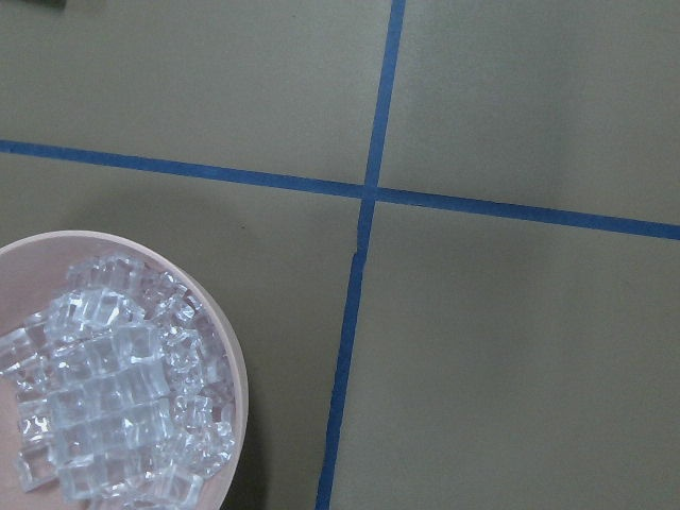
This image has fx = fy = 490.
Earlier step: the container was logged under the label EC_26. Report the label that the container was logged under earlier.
The container was logged under the label EC_26.
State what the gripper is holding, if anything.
No gripper or held object is visible
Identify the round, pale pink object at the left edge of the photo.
It is a bowl filled with clear, ice-like cubes and chunks.
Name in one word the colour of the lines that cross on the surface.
Blue
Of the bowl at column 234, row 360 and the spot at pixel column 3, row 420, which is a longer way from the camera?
the spot at pixel column 3, row 420
